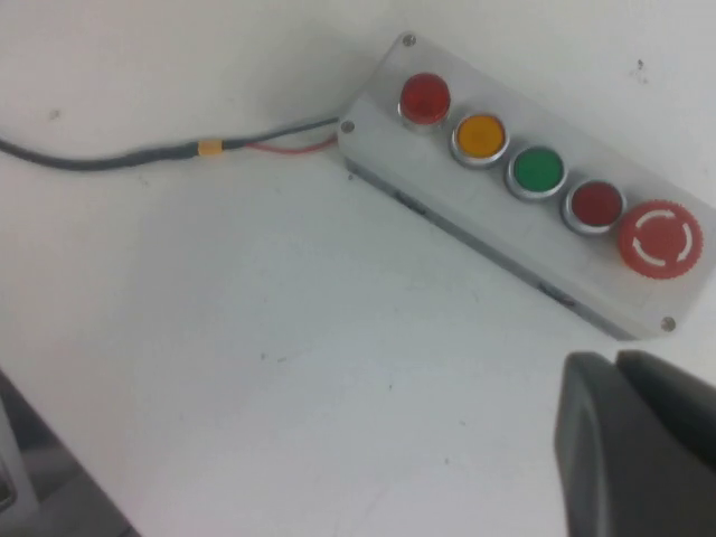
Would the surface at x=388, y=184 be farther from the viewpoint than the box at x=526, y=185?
Yes
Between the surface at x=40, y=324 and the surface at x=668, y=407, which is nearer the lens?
surface at x=668, y=407
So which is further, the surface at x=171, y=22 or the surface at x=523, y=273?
surface at x=171, y=22
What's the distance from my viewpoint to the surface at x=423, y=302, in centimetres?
41.5
